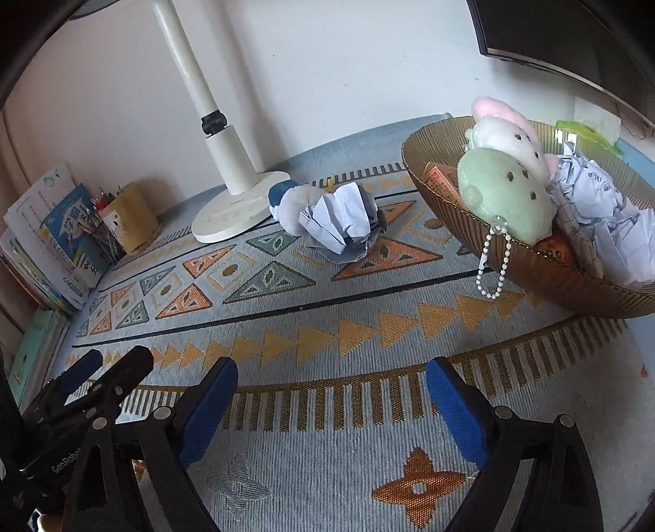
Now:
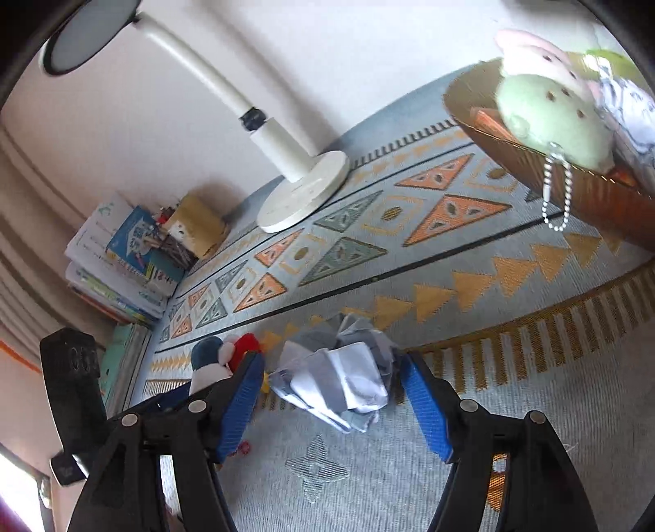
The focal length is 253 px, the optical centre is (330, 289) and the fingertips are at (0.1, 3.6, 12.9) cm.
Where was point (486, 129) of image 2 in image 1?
[437, 186]
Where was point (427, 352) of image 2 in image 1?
[347, 384]
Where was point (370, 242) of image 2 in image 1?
[300, 271]
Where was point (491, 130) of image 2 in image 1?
[441, 189]
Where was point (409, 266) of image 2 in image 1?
[335, 300]
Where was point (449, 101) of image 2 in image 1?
[408, 150]
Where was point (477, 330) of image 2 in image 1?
[396, 368]
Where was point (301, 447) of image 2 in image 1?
[222, 465]
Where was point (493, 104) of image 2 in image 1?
[450, 164]
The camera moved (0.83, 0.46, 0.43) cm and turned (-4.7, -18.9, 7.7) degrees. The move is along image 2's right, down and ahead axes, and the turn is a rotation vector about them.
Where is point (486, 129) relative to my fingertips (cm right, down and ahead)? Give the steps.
Match in image 1: (437, 186)
Lens distortion: too large to triangulate
Depth by eye ≈ 11.1 cm
Right of the camera ≈ 9.8 cm
Down from the camera ≈ -10.0 cm
Offset = (right, down, depth) - fingertips = (9.8, -10.0, 11.1) - (0.1, 3.6, 12.9) = (9.7, -13.6, -1.8) cm
If I closed now, would that point be between the fingertips? no
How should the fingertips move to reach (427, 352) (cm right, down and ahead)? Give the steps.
Match in image 1: (347, 384)
Lens distortion: too large to triangulate
Depth by eye ≈ 12.4 cm
Right of the camera ≈ 5.1 cm
Down from the camera ≈ 3.3 cm
Offset = (right, down, depth) - fingertips = (5.1, 3.3, 12.4) - (0.1, 3.6, 12.9) = (5.0, -0.3, -0.5) cm
If I closed now, would that point be between the fingertips? no
